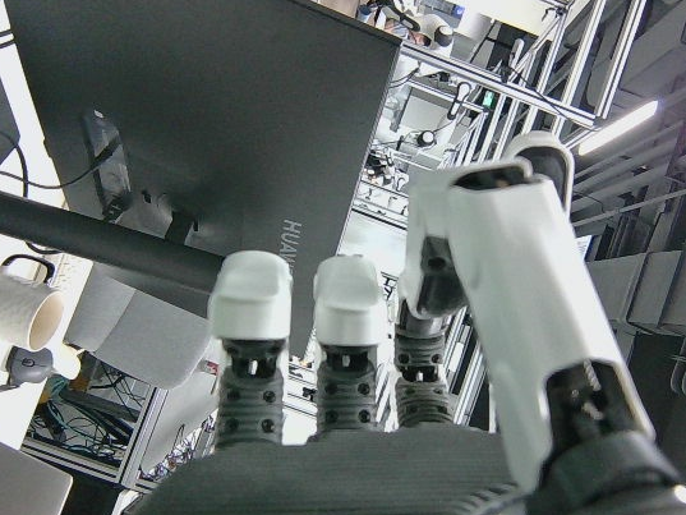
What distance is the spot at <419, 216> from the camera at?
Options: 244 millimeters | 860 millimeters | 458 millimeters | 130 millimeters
130 millimeters
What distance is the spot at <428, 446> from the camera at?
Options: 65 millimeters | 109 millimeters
109 millimeters
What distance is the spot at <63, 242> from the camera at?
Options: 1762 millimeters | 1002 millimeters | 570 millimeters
570 millimeters
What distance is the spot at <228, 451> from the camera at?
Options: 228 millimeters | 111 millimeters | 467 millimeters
111 millimeters
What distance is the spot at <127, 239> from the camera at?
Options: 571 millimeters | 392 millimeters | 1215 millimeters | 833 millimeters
571 millimeters
